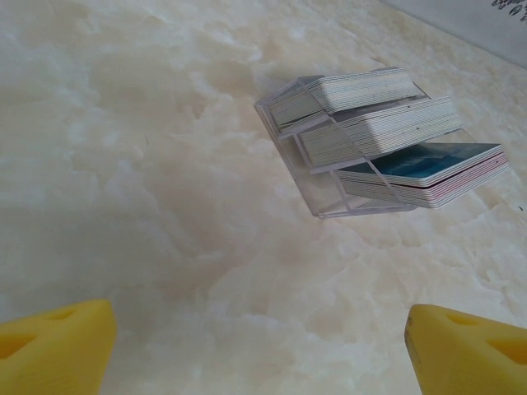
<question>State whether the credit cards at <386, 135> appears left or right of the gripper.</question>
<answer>Easy: right.</answer>
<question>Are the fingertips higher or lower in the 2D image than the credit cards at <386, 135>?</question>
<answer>In the 2D image, the fingertips appear lower than the credit cards at <386, 135>.</answer>
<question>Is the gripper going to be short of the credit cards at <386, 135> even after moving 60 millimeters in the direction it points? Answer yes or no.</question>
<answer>yes</answer>
